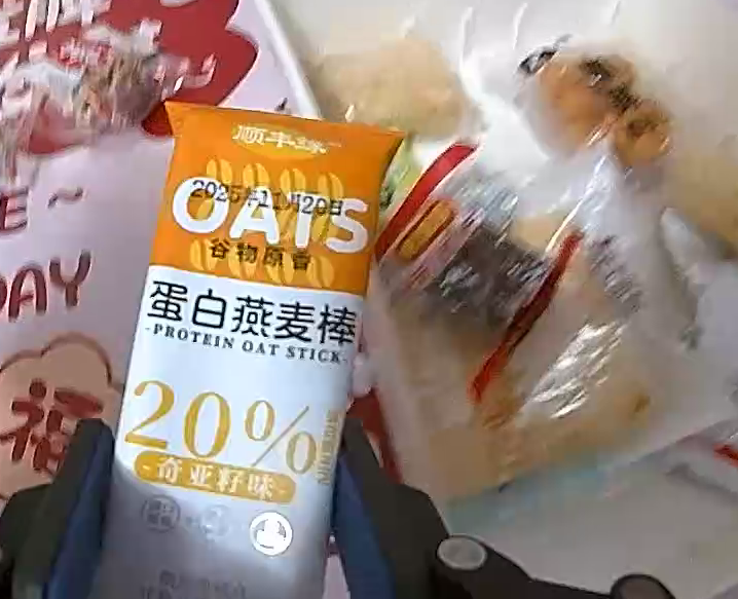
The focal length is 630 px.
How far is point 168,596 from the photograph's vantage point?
0.10m

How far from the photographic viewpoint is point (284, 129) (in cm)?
12.3

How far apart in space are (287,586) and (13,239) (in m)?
0.28

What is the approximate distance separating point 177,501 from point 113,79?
11.62 inches

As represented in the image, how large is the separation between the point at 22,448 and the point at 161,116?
0.20 metres

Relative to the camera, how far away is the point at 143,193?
315 mm

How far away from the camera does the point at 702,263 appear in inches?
9.57

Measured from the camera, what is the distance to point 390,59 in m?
0.33

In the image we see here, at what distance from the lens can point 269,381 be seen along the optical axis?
110 mm

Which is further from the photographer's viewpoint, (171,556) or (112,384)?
(112,384)

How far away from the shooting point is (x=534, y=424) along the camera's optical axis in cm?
21.9

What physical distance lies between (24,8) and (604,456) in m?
0.50

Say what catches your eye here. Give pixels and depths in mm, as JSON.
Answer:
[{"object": "oat bar", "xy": [247, 376], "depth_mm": 110}]

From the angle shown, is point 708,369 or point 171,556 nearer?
point 171,556

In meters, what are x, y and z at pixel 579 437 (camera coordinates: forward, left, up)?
(0.215, -0.077, -0.049)

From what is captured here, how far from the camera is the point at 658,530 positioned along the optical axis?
23.4 centimetres

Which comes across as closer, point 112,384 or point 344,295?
point 344,295

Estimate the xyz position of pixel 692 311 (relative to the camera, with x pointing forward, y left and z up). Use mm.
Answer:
(231, -133, -6)
